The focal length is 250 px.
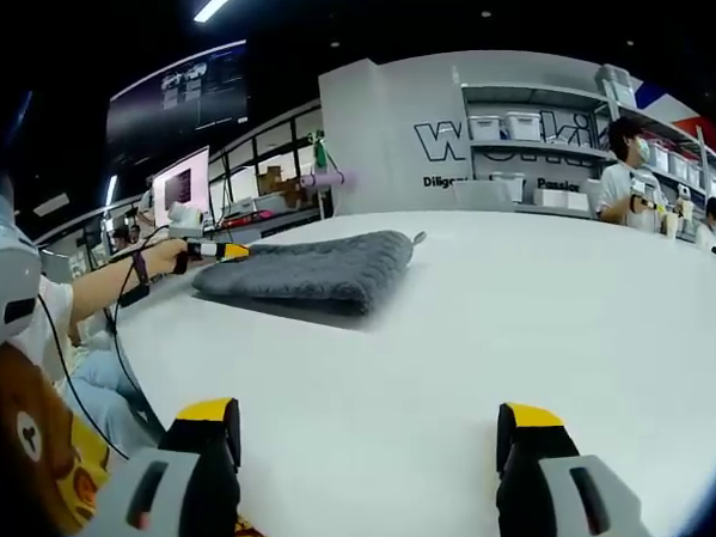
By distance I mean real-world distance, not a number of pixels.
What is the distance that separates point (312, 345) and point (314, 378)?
47 mm

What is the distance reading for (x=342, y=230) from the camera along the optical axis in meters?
0.865

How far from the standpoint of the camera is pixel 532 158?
1985mm

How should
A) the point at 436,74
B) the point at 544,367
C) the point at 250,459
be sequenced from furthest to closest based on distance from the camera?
1. the point at 436,74
2. the point at 544,367
3. the point at 250,459

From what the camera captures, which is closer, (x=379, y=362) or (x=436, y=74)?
(x=379, y=362)

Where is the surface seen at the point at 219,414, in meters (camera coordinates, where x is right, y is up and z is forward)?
(-0.057, -0.058, 0.079)

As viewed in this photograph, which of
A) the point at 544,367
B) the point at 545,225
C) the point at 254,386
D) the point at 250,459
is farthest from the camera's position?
the point at 545,225

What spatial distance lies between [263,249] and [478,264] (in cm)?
39.7

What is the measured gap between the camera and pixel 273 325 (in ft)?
0.864

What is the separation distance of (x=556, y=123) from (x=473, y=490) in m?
3.064

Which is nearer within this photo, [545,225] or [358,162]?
[545,225]

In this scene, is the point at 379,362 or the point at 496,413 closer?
the point at 496,413

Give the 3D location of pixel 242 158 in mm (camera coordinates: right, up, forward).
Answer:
(-2420, 2312, 4515)

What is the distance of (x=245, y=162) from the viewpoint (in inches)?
177.01

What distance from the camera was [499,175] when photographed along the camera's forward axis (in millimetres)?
1887

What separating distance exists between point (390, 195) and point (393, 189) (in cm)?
8.8

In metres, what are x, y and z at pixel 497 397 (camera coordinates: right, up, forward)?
(0.087, -0.080, 0.125)

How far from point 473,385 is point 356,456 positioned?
0.288ft

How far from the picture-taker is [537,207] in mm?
1647

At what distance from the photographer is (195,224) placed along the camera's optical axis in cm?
43.7

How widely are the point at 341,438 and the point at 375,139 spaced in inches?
117.76

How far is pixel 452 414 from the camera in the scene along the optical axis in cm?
12.3

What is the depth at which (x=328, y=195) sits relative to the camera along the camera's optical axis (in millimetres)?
2931
